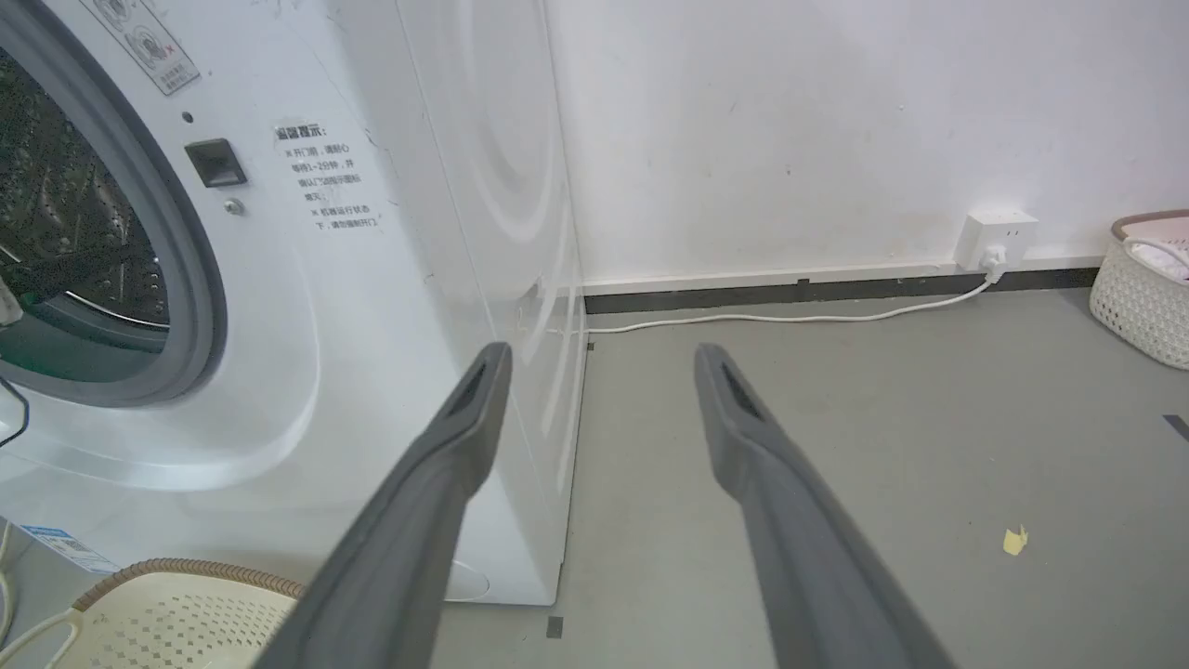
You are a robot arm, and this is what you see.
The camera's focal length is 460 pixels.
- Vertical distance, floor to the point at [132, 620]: 0.11 metres
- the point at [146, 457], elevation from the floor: 0.26 metres
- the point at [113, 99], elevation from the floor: 0.52 metres
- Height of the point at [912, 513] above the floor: 0.00 metres
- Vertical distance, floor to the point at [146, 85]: 0.52 metres
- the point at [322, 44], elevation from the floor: 0.53 metres
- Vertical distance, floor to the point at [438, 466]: 0.47 metres
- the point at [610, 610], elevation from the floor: 0.00 metres
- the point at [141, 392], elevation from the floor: 0.34 metres
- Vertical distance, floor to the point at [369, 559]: 0.48 metres
